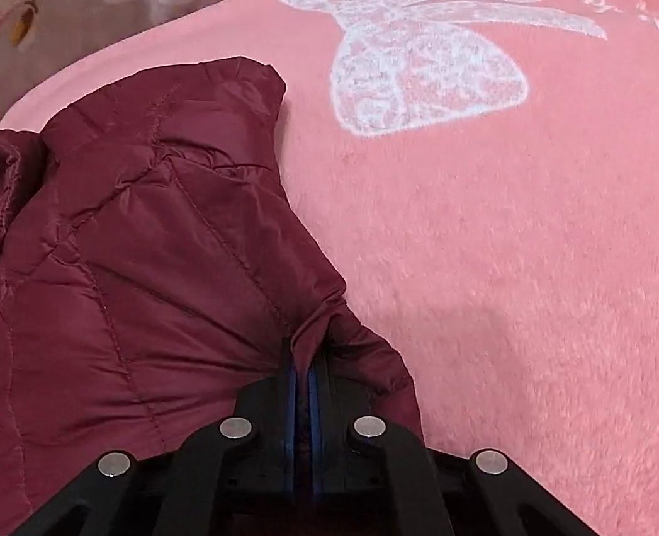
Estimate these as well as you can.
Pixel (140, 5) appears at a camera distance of 11 inches.
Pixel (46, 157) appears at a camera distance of 8 inches.
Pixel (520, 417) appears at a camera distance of 4 inches.
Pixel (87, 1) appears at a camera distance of 10 inches.
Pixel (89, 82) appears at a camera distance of 10 inches.
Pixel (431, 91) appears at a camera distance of 7 inches.
